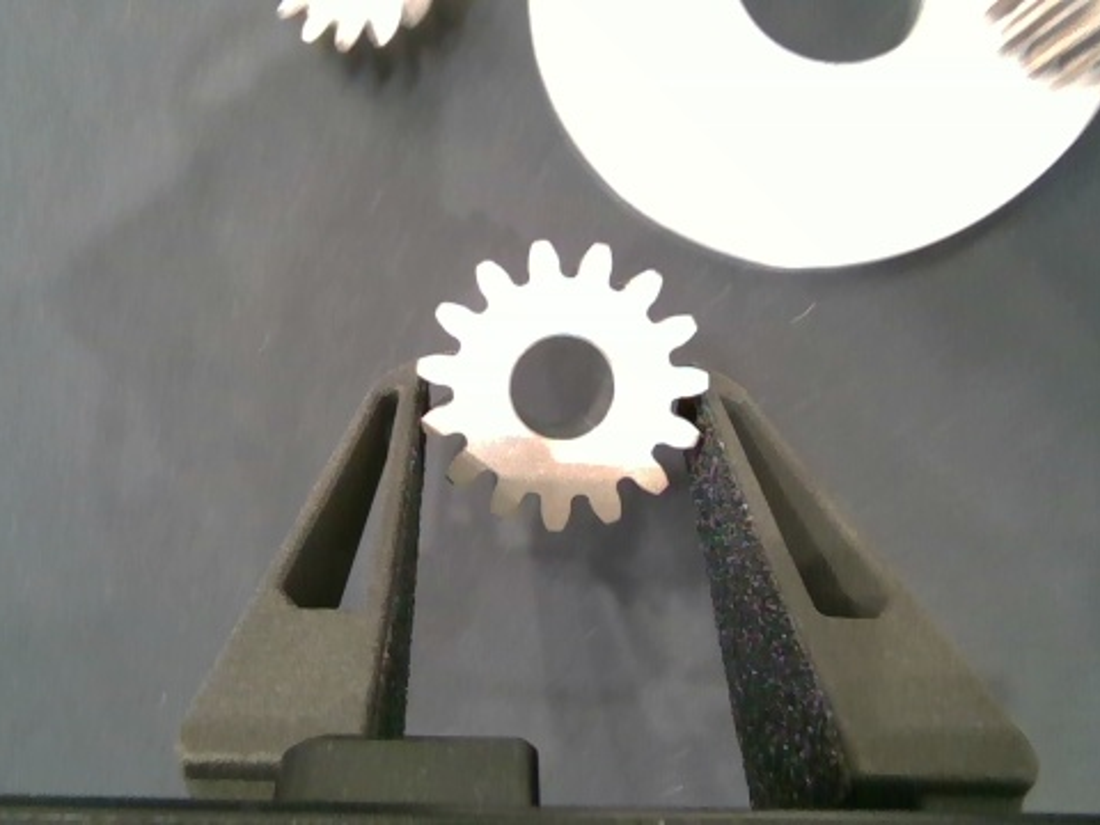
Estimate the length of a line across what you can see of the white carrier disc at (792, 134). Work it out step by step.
Physical size: about 12.2 cm
Edges: (569, 134), (1080, 134)
Apparent size = 1080 - 569 = 511 px
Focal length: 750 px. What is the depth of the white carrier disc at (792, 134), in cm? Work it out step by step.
Distance = focal length * physical size / apparent size = 750 * 12.2 / 511 = 17.9 cm
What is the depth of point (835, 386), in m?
0.187
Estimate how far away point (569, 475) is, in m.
0.108
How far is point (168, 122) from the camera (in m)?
0.190
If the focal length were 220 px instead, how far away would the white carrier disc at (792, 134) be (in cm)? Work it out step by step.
Distance = focal length * physical size / apparent size = 220 * 12.2 / 511 = 5.3 cm
